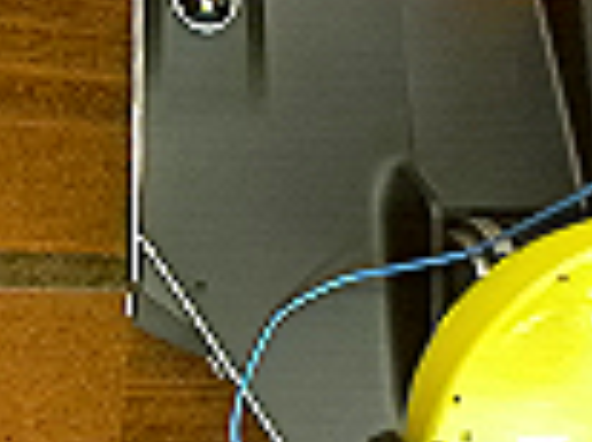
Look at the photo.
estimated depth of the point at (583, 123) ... 50.9 cm
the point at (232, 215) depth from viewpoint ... 41.9 cm
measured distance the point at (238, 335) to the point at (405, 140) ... 21.5 cm
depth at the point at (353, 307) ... 42.0 cm
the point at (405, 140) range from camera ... 44.7 cm
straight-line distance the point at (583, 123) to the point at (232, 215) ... 35.9 cm
